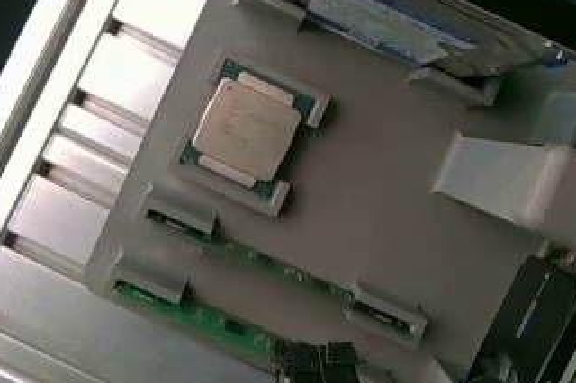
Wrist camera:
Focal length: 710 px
In this image, is the processor chip narrower than 0.02 m?
no
What's the camera's distance to the grey parts tray (m)?
0.354 m
Kindly provide the distance between the processor chip at [243, 133] and the grey parts tray at [387, 265]. I need it in m.
0.098 m
